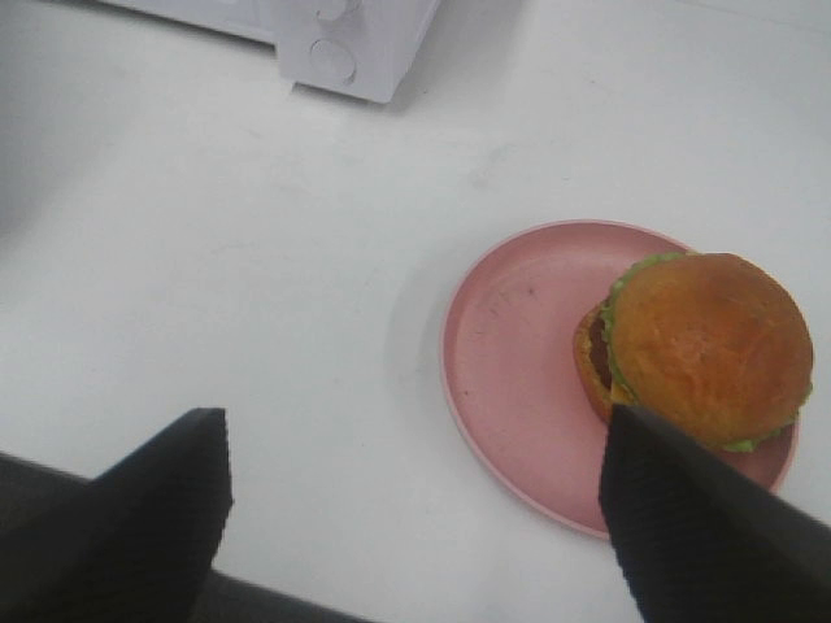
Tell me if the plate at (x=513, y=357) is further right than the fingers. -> yes
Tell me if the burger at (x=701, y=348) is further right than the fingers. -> yes
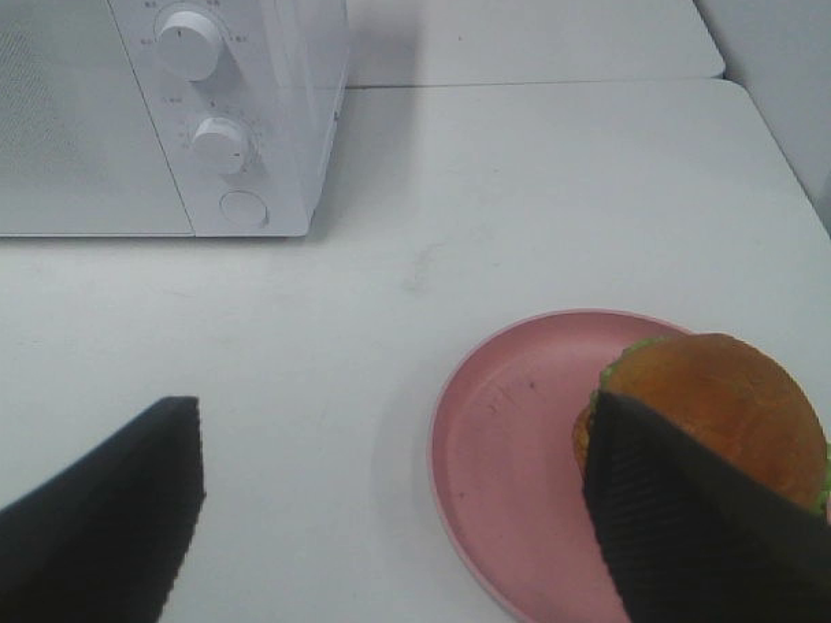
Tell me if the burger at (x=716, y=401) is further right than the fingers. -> yes
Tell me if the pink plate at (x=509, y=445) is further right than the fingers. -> yes
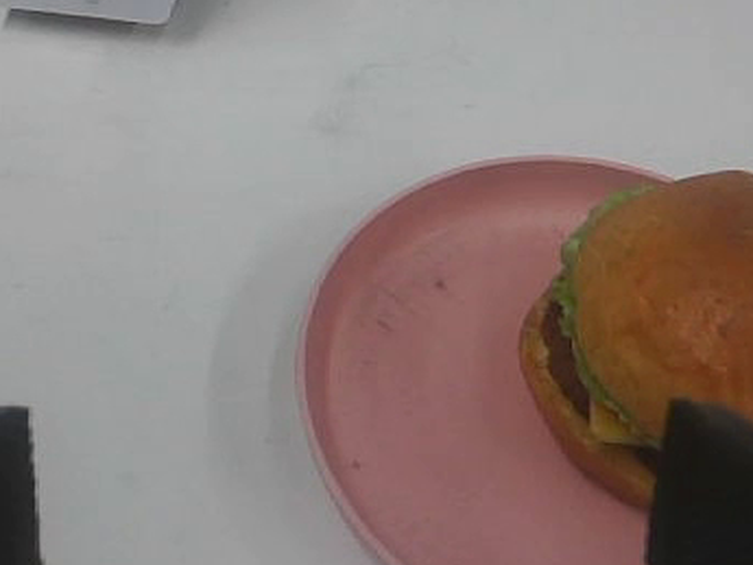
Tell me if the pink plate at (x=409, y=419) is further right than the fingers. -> yes
